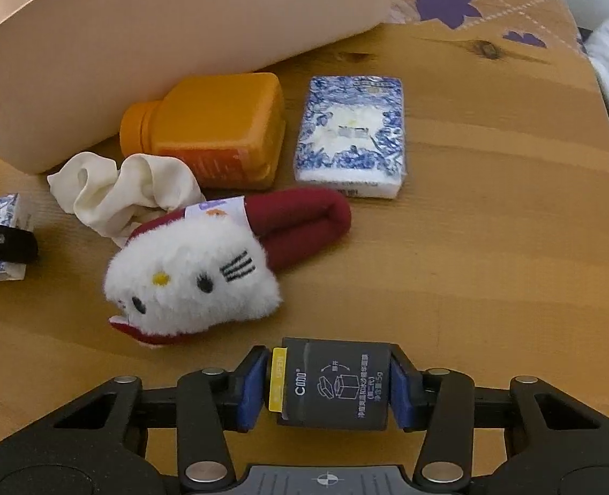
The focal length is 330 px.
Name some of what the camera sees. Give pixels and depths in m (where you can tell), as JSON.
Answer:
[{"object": "cream cloth", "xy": [114, 188]}, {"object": "bin", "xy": [168, 22]}, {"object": "white cat plush sock", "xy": [200, 274], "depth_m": 0.121}, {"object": "orange bottle", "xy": [216, 129], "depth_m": 0.145}, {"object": "dark grey small box", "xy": [337, 386], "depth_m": 0.103}]

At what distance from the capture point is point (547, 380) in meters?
0.120

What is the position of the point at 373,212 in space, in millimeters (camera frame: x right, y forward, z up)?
(33, 156, 17)

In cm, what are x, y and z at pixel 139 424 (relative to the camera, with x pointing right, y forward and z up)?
(-4.7, 7.4, -4.9)

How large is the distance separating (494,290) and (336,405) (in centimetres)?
9.4

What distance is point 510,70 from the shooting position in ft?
0.576

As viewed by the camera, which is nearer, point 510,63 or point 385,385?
point 385,385

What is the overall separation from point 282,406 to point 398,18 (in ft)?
0.852

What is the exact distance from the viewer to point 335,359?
106 millimetres

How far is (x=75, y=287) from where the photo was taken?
0.532ft

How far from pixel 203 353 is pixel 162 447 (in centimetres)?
5.8

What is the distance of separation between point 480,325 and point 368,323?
2.10 inches

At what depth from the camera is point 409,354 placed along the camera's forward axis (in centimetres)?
13.4

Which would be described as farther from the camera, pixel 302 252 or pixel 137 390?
pixel 302 252

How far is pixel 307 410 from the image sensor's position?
101 mm

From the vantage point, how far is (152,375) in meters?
0.144

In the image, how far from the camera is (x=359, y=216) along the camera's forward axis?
0.512ft

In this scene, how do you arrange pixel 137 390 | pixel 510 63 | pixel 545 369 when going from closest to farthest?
pixel 137 390, pixel 545 369, pixel 510 63
